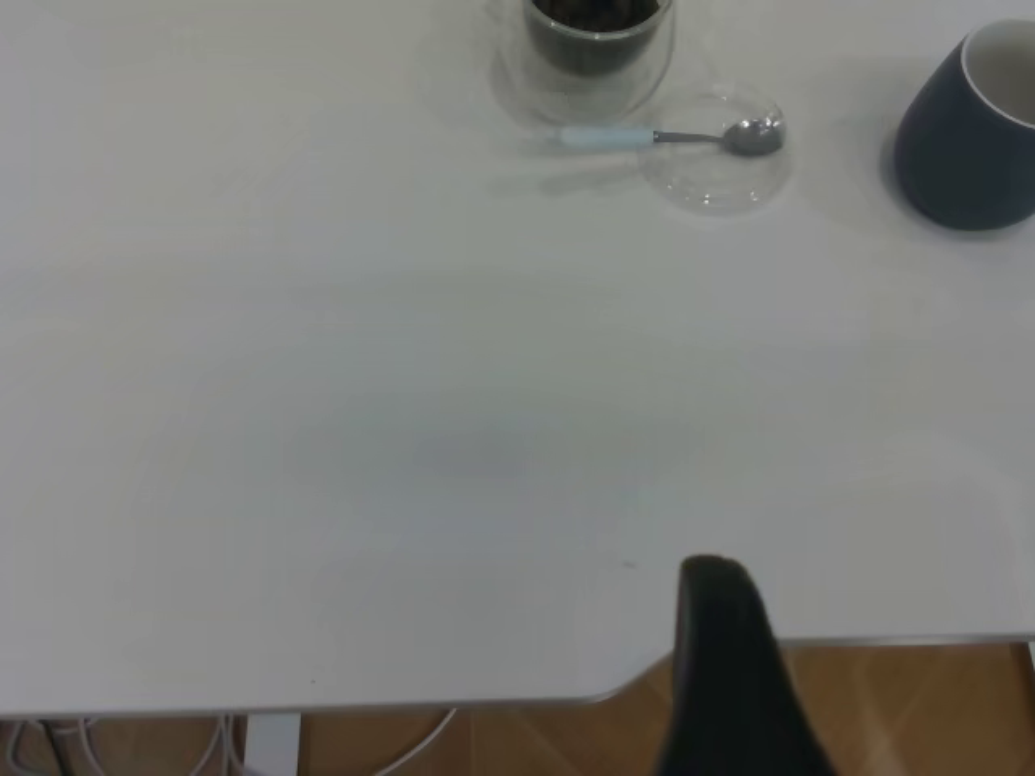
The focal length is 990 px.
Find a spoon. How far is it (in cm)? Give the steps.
Pixel: (756, 136)
Opposite edges: (558, 137), (785, 137)
Span in the image = 785 − 558 = 227 px
True span ≈ 13.4 cm
Depth = focal length × true span ÷ span in the image = 990 × 13.4 ÷ 227 = 58.4 cm
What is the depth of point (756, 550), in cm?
48.5
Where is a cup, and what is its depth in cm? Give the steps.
Pixel: (964, 144)
Opposite edges: (964, 39), (964, 228)
Span in the image = 228 − 39 = 189 px
True span ≈ 10.8 cm
Depth = focal length × true span ÷ span in the image = 990 × 10.8 ÷ 189 = 56.6 cm
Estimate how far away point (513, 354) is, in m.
0.52
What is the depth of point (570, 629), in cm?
46.2
